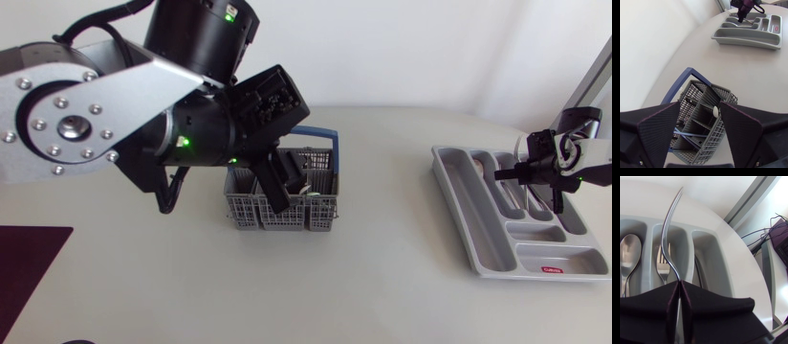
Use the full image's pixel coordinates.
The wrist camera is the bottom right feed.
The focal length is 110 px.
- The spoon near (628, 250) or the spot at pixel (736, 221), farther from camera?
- The spot at pixel (736, 221).
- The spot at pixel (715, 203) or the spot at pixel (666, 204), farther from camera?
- The spot at pixel (715, 203).
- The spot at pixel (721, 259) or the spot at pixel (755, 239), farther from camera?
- The spot at pixel (755, 239).
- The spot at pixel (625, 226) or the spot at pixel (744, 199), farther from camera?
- The spot at pixel (744, 199).
